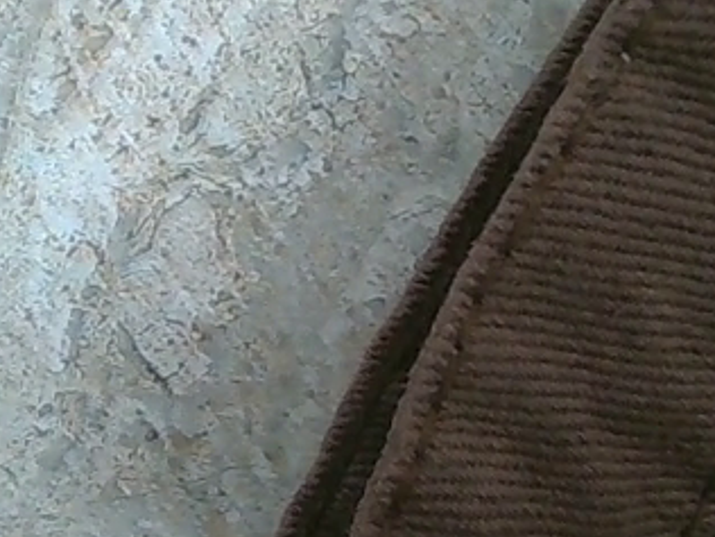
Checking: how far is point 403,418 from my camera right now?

77mm

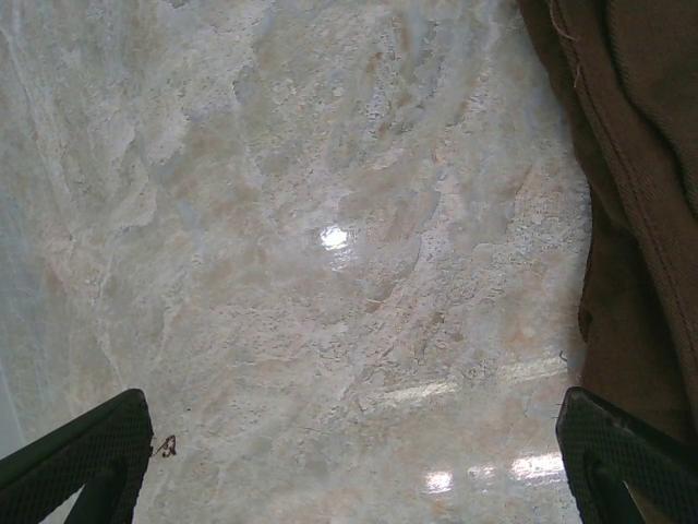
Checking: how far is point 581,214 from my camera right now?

199mm

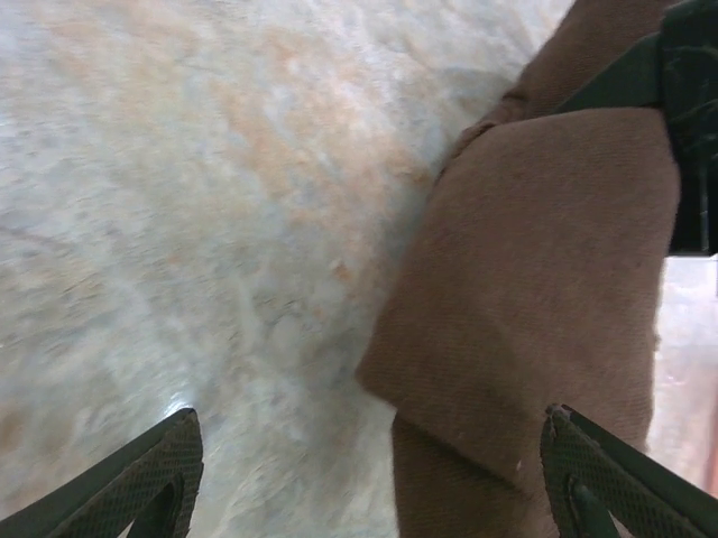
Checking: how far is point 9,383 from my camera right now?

100mm

